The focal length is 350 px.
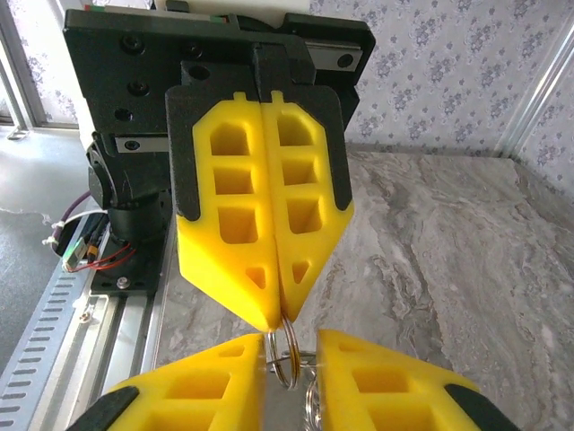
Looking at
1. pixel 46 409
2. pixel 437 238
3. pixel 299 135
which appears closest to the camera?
pixel 299 135

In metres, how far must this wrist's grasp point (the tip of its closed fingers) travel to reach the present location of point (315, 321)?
0.314

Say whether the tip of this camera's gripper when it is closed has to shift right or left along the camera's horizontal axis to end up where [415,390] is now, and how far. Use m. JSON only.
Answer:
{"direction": "right", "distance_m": 0.022}

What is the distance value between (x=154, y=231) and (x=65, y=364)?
0.549ft

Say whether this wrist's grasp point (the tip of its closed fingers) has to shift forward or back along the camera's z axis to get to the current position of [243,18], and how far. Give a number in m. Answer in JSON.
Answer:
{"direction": "forward", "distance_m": 0.034}

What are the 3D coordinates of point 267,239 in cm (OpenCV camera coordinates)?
(-0.5, 0.6, 9.4)

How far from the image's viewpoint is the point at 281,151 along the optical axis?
99 mm

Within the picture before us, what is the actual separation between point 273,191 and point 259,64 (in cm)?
4.0

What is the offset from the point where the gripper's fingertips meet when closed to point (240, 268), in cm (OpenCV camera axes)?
(-1.3, -2.2, -0.3)

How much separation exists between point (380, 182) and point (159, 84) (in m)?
0.567

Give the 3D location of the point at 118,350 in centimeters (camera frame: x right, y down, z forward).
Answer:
(-16.6, 13.2, 34.1)

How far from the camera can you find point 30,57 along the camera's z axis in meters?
0.593

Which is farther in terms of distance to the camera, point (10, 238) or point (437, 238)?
point (437, 238)

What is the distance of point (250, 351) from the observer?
0.079 meters

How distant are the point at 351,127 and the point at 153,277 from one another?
0.526 metres

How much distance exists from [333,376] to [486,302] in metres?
0.458

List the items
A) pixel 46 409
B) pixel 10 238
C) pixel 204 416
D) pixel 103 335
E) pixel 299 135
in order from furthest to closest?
pixel 10 238
pixel 103 335
pixel 46 409
pixel 299 135
pixel 204 416

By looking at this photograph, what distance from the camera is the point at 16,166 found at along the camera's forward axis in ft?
1.780

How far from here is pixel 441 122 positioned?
777 mm

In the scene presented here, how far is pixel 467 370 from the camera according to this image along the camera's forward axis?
368 millimetres

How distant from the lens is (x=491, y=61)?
70.0 centimetres

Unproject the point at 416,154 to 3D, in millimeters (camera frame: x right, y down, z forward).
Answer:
(274, -130, 745)

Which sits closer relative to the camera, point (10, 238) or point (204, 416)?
point (204, 416)

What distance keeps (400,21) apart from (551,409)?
617 millimetres

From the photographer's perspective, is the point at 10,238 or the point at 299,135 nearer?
the point at 299,135

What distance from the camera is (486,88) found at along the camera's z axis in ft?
2.420

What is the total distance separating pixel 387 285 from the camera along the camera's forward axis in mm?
450
